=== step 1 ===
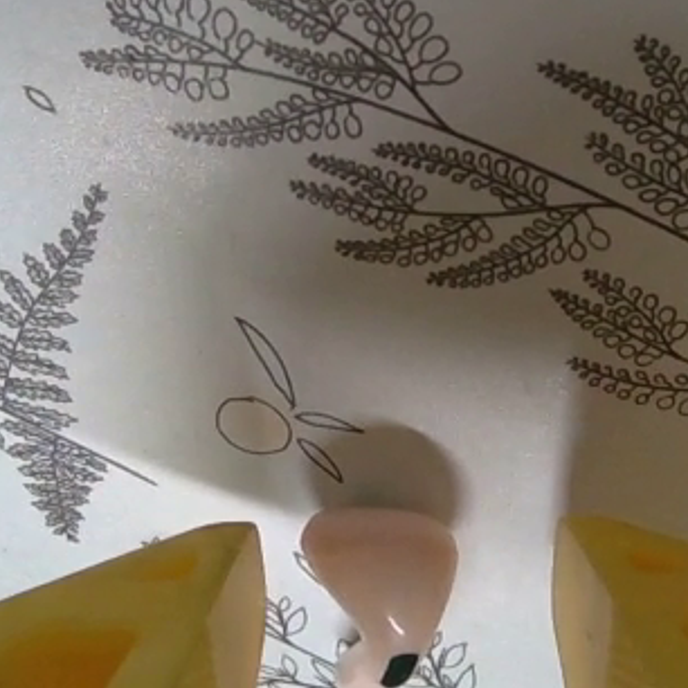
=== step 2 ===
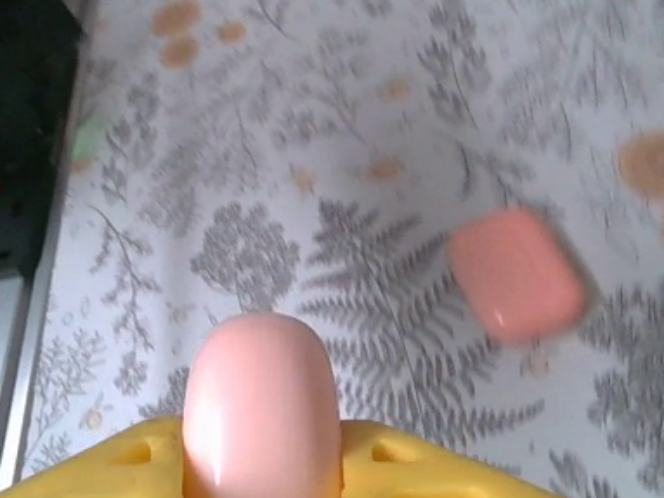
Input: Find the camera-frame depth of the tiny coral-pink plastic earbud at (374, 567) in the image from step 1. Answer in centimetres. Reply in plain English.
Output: The estimated depth of the tiny coral-pink plastic earbud at (374, 567) in the image from step 1 from the camera is 9.0 cm.
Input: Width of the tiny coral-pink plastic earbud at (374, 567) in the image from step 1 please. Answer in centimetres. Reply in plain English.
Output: In reality, the tiny coral-pink plastic earbud at (374, 567) in the image from step 1 is 1.3 cm wide.
